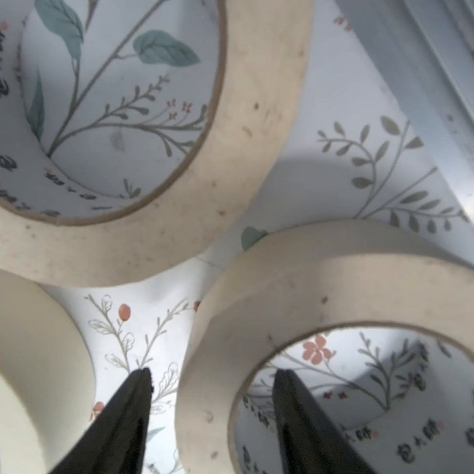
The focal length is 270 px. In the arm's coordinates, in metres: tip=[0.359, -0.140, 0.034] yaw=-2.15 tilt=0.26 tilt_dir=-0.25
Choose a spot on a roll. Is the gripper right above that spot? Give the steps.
Roll: pixel (428, 412)
Spot straight below the gripper: (218, 385)
Gap right in the image: about 0.082 m
Gap up in the image: about -0.016 m
Image right, in the arm's axes = (cos(yaw), sin(yaw)) = (cos(-2.15), sin(-2.15)) = (-0.547, -0.837)
Image up, in the arm's axes = (-sin(yaw), cos(yaw)) = (0.837, -0.547)
Move = gap right * image right + gap up * image up = 0.082 * (-0.547, -0.837) + (-0.016) * (0.837, -0.547) = (-0.058, -0.060) m
Goal = tip + move = (0.359, -0.140) + (-0.058, -0.060) = (0.301, -0.200) m
Length of the move = sqrt((-0.058)^2 + (-0.060)^2) = 0.083 m
Lined up (within 0.02 m)? 0.083 >= 0.02, so no
